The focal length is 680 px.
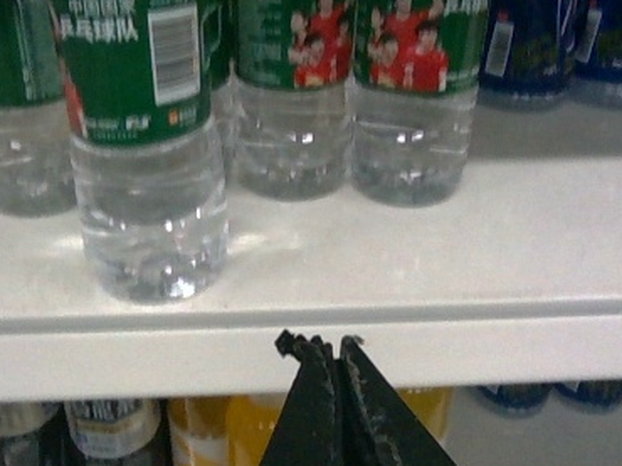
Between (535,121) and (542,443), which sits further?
(542,443)

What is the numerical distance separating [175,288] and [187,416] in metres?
0.212

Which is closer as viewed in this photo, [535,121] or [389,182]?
[389,182]

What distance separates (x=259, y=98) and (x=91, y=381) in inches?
6.04

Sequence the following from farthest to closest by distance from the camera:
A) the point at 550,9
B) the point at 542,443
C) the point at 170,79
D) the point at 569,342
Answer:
the point at 542,443, the point at 550,9, the point at 569,342, the point at 170,79

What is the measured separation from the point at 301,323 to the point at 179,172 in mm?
82

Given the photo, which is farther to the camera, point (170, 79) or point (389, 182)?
point (389, 182)

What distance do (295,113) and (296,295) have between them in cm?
9.5

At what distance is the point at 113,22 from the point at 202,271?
0.111 m

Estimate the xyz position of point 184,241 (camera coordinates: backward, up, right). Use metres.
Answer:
(-0.268, -0.004, -0.051)

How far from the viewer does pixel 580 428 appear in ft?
2.054

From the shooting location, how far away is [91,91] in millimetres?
223

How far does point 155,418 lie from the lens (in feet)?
1.497

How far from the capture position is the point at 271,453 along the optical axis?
0.076 metres

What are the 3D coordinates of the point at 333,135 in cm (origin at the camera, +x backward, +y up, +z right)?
(-34.5, 5.0, 1.1)

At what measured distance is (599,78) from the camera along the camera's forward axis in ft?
1.573

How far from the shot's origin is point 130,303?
0.277 metres

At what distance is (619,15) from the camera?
45.8cm

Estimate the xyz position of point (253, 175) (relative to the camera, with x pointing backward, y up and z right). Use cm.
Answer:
(-35.7, 3.0, -3.1)

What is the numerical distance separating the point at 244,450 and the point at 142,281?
0.197m

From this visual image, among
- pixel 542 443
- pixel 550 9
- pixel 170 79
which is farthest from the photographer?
pixel 542 443

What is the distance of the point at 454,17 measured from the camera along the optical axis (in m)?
0.300

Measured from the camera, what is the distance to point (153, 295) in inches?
10.82
